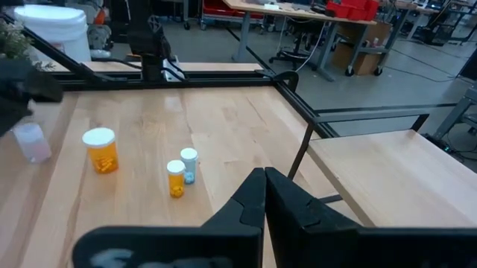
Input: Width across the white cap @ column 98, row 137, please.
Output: 4.6 cm.
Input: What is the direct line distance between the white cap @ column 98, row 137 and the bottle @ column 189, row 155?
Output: 14.4 cm.
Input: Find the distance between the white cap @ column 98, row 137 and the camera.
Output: 37.2 cm.
